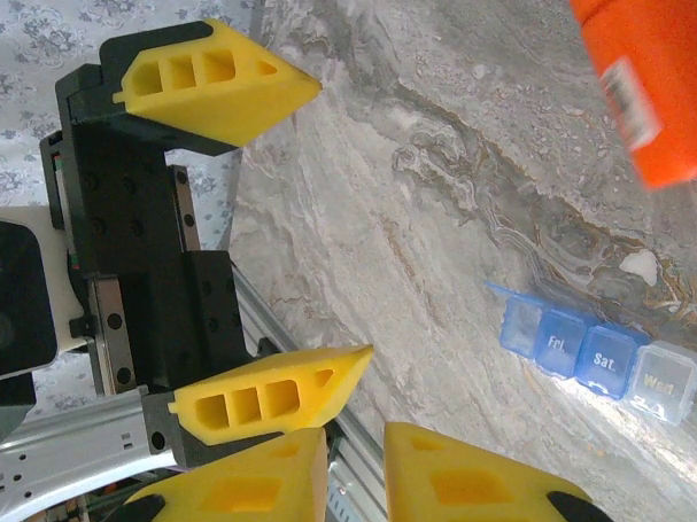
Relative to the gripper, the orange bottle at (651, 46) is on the right.
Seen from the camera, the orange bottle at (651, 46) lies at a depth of 7.7 inches.
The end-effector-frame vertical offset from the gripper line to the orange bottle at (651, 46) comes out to 3.2 inches up.
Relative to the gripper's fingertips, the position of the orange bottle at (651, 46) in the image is higher.
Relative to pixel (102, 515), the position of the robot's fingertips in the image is higher.
